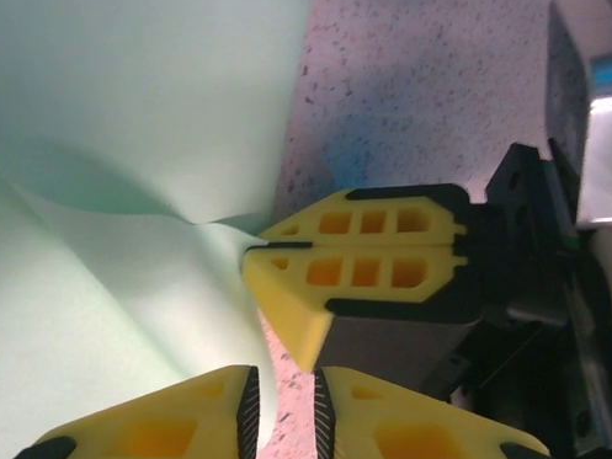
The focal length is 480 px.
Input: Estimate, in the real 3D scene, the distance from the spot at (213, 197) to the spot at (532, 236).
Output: Straight line: 93 mm.
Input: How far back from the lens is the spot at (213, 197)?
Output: The camera is 145 mm from the spot at (213, 197).
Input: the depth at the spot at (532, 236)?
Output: Approximately 137 mm.
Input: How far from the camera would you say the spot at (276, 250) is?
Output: It's roughly 148 mm from the lens.
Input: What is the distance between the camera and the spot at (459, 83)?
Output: It's 233 mm away.
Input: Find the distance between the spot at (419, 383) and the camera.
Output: I'd say 142 mm.
